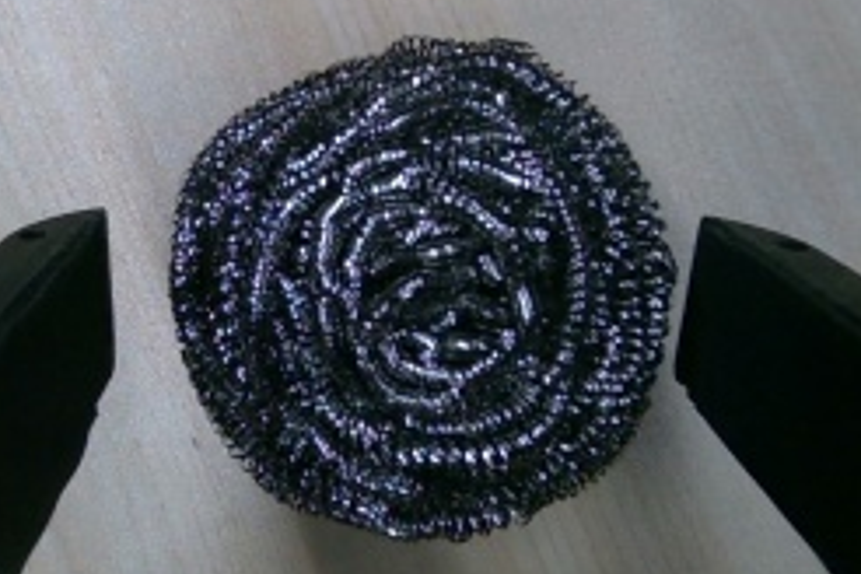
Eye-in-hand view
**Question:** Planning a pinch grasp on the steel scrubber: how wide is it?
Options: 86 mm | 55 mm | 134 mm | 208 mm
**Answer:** 55 mm

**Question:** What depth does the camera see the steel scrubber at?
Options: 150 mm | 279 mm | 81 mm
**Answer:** 81 mm

